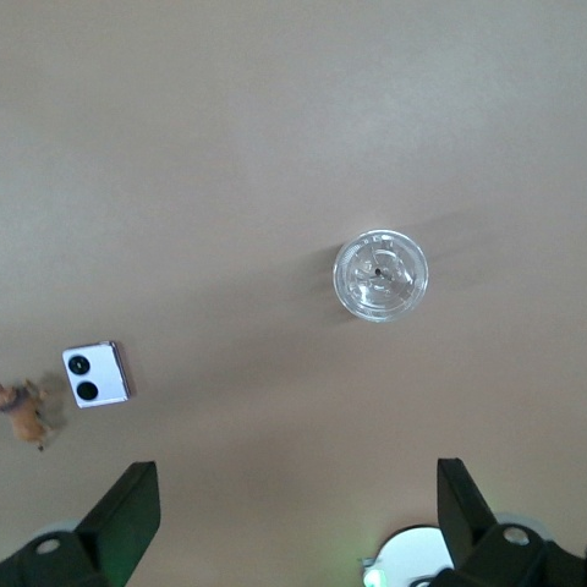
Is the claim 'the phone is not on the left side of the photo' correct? No
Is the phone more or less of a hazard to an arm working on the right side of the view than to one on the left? Less
